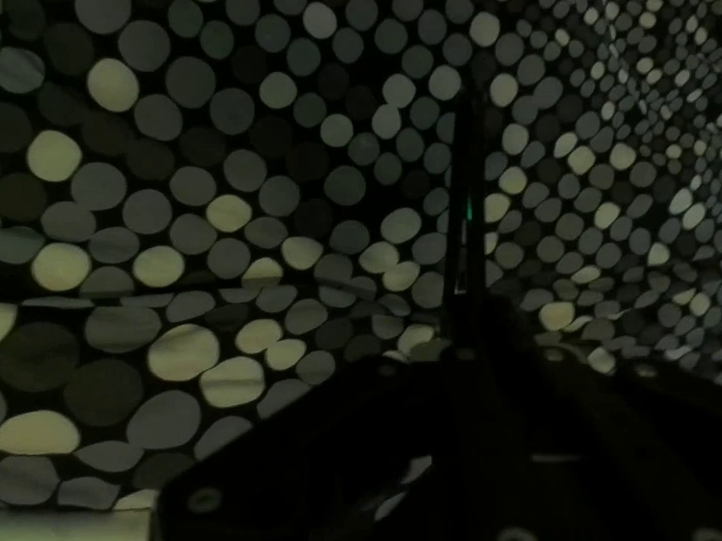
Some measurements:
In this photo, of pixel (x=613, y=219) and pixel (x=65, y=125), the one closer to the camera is pixel (x=65, y=125).
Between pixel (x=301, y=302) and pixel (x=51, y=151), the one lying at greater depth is pixel (x=301, y=302).
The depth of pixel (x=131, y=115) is 335 millimetres.
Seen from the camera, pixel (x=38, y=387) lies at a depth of 345 millimetres.
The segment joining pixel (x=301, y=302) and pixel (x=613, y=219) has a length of 263 millimetres.
